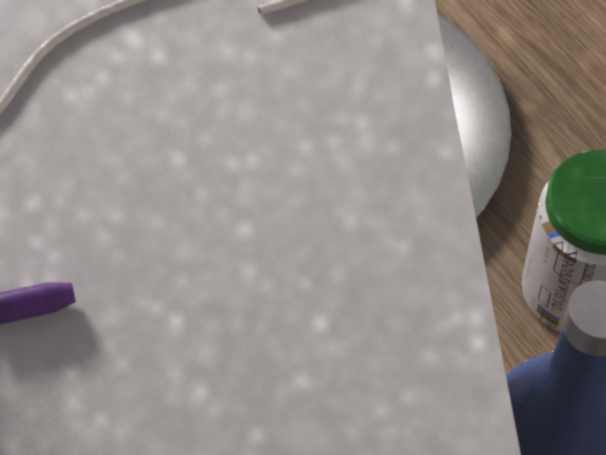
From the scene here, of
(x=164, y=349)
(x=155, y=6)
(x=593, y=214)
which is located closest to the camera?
(x=164, y=349)

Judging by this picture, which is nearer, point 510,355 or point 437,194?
point 437,194

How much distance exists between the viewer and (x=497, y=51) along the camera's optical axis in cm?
112.7

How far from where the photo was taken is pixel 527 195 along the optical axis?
3.458 feet

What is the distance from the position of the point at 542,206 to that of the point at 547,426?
240 mm

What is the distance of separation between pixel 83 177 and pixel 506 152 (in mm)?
619

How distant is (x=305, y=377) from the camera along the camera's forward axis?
430 mm

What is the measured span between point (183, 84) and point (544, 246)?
0.48 meters

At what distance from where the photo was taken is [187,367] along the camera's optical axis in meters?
0.43

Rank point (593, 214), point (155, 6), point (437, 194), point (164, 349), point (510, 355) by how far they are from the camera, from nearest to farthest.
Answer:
point (164, 349) → point (437, 194) → point (155, 6) → point (593, 214) → point (510, 355)

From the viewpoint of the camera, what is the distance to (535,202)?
105.1 cm

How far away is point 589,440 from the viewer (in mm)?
718

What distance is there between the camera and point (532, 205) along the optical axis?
105.0 centimetres

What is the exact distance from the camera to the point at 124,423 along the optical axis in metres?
0.42

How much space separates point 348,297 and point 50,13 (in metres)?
0.15

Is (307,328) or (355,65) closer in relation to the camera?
(307,328)

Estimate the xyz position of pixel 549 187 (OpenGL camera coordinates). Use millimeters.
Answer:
(156, 25, -915)

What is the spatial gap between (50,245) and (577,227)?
507 millimetres

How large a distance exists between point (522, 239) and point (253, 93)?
1.887ft

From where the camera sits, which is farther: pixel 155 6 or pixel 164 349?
pixel 155 6

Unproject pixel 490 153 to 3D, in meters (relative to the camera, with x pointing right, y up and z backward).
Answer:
(0.137, 0.054, -1.052)

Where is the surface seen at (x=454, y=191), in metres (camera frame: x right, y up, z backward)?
(0.049, 0.011, -0.466)

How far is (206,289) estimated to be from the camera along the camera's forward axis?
44.7 centimetres
